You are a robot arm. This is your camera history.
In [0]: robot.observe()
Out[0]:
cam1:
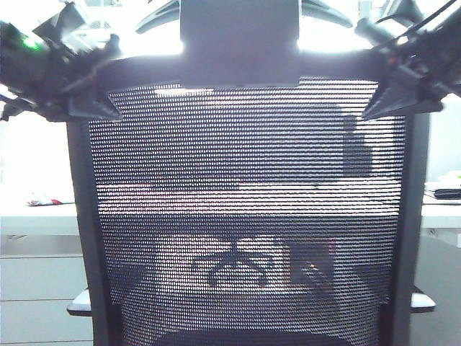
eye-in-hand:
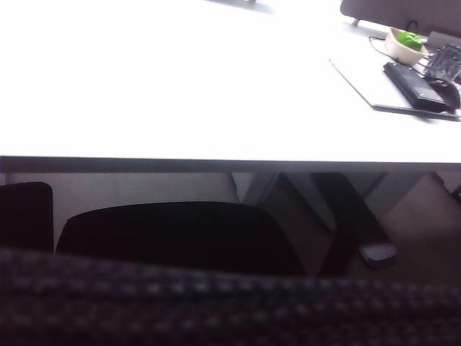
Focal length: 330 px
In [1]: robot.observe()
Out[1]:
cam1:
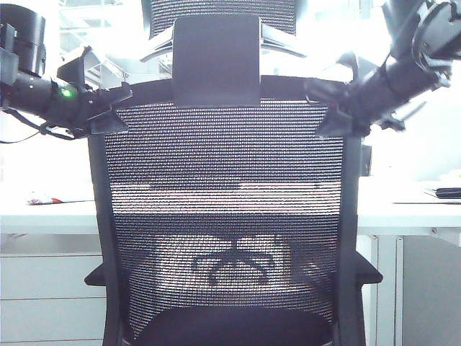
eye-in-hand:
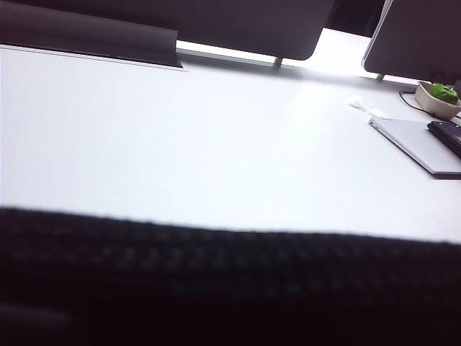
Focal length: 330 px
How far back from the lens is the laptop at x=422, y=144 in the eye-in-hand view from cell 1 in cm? 72.7 cm from the camera.
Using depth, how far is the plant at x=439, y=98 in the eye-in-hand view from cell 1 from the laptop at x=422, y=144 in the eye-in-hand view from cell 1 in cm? It comes to 29.0 cm.
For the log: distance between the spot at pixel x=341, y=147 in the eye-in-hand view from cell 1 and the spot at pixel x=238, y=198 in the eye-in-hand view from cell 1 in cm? The distance is about 29.7 cm.
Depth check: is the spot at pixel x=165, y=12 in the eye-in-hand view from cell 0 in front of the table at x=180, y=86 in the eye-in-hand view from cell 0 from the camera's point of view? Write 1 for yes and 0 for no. 0
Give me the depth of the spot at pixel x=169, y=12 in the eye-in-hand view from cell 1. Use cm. That's 78.8 cm.
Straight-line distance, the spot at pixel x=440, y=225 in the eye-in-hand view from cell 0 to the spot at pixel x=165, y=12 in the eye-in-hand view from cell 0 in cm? Looks like 179.9 cm.
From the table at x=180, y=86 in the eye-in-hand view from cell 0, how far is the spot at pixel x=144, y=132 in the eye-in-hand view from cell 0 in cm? I'd say 13.9 cm.
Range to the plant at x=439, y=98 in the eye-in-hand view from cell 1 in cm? The camera is 91.9 cm from the plant at x=439, y=98 in the eye-in-hand view from cell 1.
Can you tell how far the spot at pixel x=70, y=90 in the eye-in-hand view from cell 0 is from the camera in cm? Close to 43.0 cm.
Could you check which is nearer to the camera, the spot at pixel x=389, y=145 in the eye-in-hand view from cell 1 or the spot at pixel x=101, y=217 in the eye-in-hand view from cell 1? It looks like the spot at pixel x=101, y=217 in the eye-in-hand view from cell 1 is nearer.
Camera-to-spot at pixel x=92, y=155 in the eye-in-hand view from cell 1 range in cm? Close to 42.2 cm.
